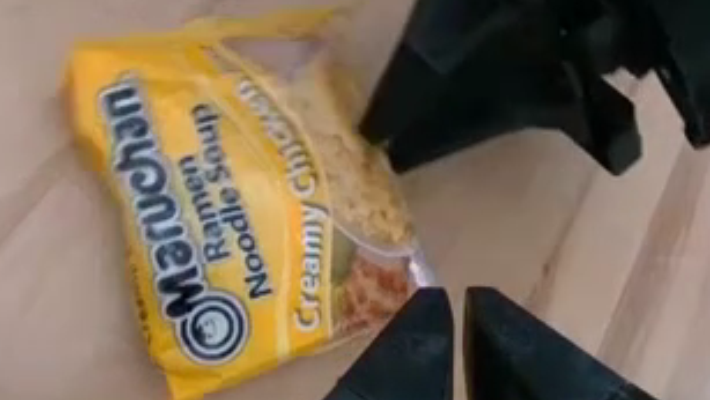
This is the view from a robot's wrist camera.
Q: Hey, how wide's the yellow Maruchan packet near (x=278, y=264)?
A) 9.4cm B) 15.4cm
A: A)
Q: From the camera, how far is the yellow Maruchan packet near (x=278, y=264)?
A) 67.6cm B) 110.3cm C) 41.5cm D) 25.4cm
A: D)
